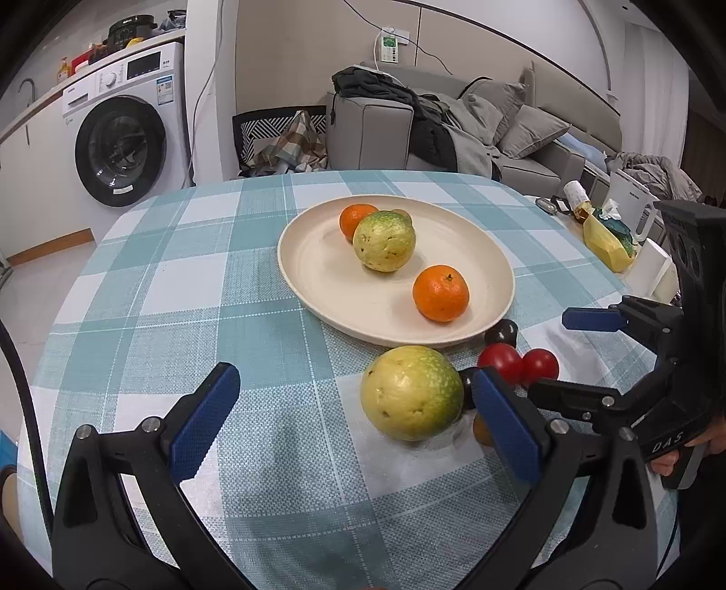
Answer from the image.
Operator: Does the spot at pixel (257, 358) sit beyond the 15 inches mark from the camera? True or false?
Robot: False.
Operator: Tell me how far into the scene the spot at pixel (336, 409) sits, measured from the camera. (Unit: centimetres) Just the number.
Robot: 14.5
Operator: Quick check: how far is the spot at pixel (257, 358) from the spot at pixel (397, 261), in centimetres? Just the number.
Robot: 12.2
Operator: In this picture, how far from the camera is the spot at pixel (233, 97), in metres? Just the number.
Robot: 1.110
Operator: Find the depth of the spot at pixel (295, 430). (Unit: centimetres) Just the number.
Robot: 13.3
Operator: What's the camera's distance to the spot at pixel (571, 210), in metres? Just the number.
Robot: 0.650
